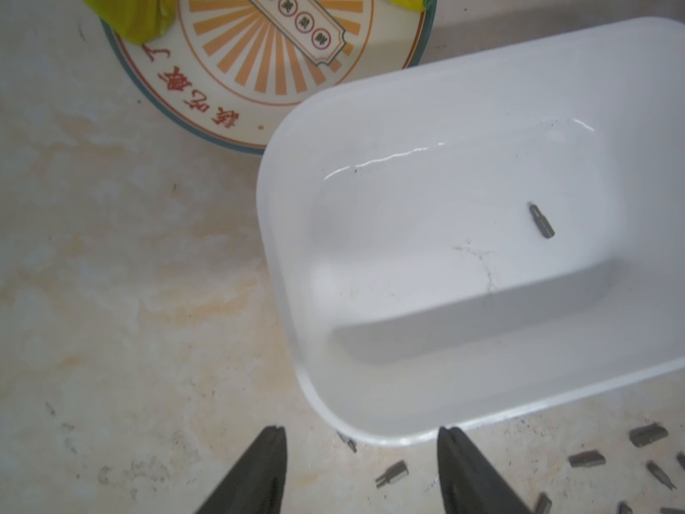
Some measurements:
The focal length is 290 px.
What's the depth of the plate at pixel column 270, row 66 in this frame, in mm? ~191 mm
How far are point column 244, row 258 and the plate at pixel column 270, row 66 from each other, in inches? ~4.7 in
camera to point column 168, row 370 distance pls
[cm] ~19.6 cm
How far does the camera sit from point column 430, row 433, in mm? ~136 mm
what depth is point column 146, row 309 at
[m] ~0.196 m
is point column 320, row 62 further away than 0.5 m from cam no
